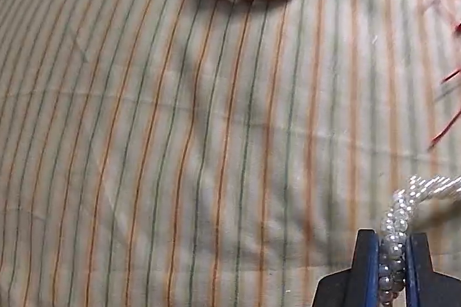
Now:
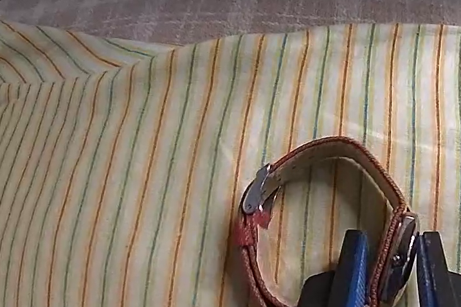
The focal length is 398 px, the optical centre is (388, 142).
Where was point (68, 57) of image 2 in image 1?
out of view
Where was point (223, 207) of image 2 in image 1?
out of view
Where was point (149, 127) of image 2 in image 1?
out of view
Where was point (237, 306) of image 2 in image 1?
out of view
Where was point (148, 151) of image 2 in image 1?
out of view
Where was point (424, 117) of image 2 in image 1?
out of view
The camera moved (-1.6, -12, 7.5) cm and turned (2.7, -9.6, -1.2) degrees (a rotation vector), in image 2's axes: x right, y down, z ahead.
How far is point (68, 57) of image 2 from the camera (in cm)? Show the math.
In image 1: out of view, so can't triangulate
Depth by eye: about 14.3 cm
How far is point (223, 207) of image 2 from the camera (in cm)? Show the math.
In image 1: out of view, so can't triangulate
Depth by eye: about 13.0 cm
